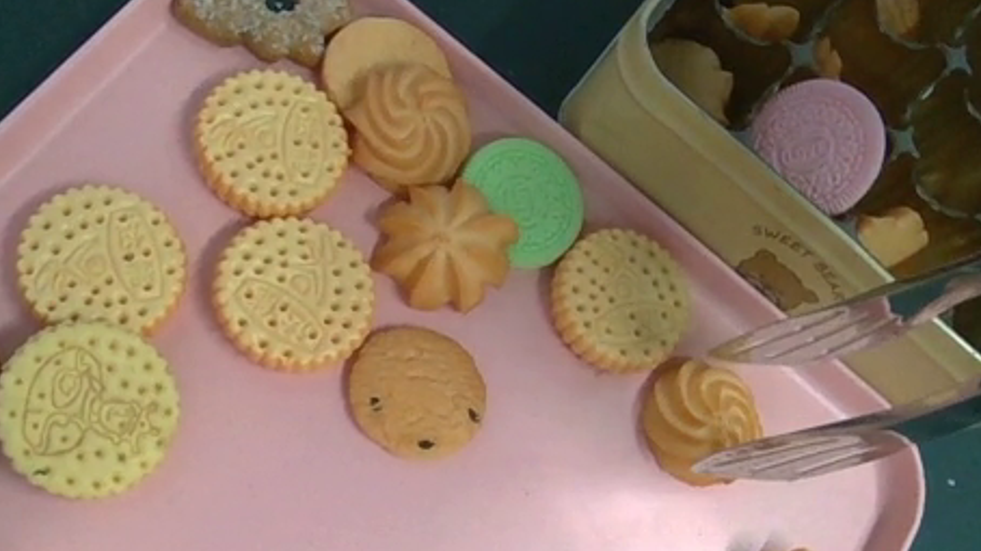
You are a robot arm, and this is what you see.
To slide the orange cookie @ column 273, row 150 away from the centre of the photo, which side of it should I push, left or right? Right.
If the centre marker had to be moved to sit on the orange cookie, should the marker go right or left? Left.
